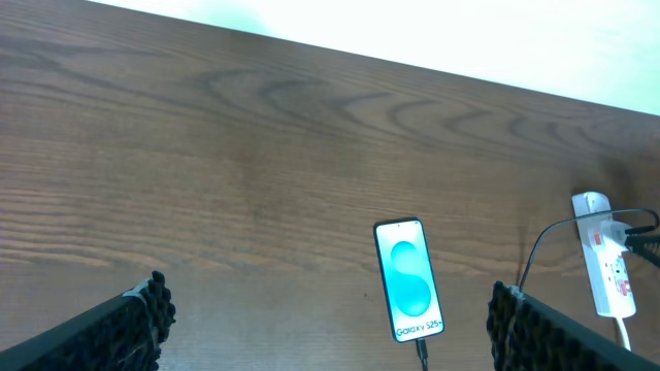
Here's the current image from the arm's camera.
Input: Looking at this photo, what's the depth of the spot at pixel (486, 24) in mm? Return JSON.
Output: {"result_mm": 494}
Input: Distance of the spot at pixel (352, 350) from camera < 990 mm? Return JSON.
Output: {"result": true}
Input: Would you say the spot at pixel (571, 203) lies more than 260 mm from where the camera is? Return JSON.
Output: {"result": true}
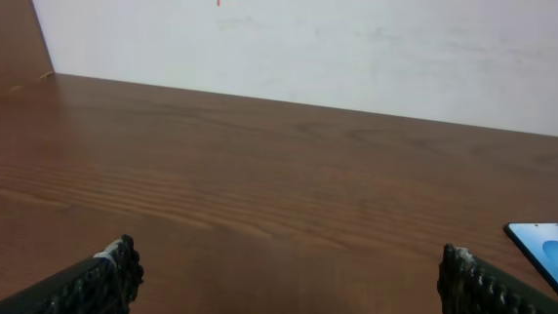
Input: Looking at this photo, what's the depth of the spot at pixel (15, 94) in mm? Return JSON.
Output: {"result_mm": 575}
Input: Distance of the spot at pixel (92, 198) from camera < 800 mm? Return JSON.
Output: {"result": true}
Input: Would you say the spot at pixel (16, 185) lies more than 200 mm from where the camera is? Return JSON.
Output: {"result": true}
